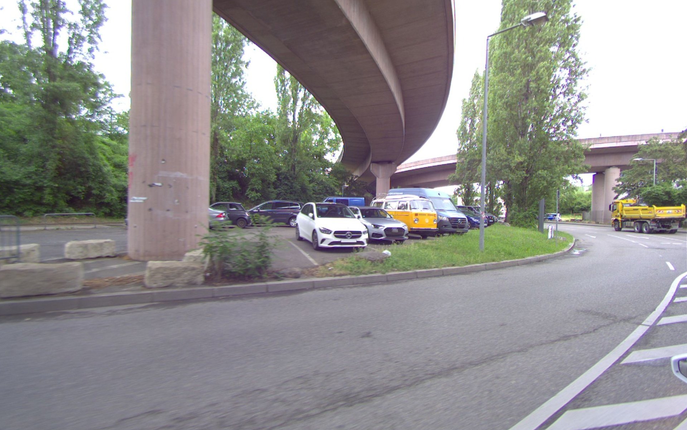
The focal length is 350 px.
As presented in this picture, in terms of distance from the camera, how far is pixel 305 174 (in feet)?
140

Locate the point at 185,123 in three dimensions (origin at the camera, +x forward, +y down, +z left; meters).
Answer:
(9.13, -2.25, 4.07)

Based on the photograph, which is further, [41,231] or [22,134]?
[22,134]

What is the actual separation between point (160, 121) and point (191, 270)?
4069mm

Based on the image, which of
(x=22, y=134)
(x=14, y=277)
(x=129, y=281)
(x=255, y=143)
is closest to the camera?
(x=14, y=277)

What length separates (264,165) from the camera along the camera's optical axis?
3449 cm

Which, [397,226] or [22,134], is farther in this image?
[22,134]

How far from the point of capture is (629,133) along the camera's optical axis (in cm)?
5353

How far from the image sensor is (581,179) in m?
36.1

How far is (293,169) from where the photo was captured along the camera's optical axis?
39860 mm

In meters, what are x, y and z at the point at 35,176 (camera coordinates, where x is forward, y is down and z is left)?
(19.74, -2.07, 17.06)

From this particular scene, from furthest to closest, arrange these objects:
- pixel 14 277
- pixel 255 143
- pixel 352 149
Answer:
pixel 352 149
pixel 255 143
pixel 14 277

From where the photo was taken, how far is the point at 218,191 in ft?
105

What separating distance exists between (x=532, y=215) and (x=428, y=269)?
30.7m

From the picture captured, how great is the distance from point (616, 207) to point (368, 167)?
35.3m

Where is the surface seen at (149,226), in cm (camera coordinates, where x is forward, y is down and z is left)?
(882, 27, 483)

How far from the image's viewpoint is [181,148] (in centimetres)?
905

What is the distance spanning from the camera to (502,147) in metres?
34.9

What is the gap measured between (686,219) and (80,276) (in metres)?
61.9

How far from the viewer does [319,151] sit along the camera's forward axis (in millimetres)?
51205

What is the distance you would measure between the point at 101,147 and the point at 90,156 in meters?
4.22

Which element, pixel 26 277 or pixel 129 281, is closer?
pixel 26 277

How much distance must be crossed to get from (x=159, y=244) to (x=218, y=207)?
9.35 meters
